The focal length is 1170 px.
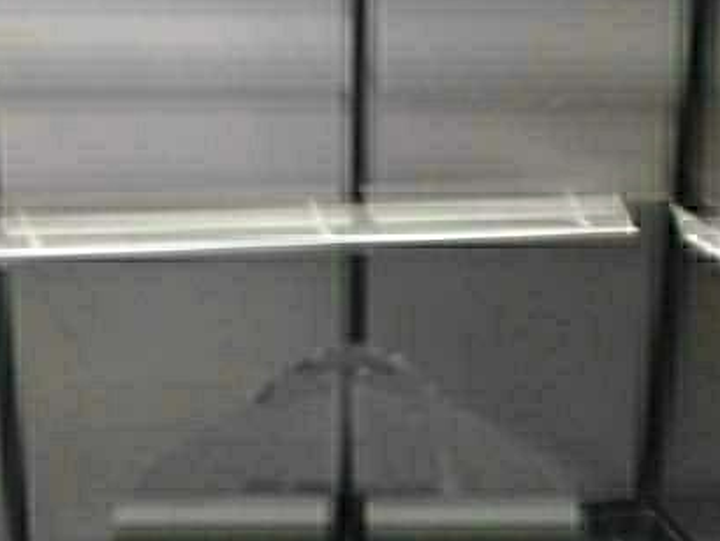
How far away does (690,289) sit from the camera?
1814 mm

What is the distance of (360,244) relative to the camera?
162.6 centimetres

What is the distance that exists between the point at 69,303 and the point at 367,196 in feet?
1.46

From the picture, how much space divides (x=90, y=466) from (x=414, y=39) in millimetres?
775

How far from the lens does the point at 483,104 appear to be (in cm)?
169.0

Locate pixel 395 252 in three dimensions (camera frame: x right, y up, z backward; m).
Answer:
(0.052, 0.026, -1.730)

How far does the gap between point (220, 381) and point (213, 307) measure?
11.8 cm

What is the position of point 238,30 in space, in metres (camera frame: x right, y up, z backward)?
(-0.161, 0.316, -1.571)

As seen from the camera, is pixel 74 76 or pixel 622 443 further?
pixel 622 443

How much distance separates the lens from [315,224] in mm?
1662

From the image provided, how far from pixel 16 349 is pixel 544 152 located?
810 mm

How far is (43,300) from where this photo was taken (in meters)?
1.62

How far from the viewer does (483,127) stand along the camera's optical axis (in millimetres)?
1702

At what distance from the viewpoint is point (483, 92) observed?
168.4 cm

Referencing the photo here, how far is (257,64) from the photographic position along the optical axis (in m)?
1.59

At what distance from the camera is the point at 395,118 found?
5.460 ft

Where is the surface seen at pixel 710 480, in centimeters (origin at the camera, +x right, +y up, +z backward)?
(54.0, -32.3, -179.3)

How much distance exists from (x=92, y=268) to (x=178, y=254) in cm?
14.5

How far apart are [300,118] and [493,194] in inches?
12.45

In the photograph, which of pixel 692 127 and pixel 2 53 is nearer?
pixel 2 53

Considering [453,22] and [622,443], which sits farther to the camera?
[622,443]
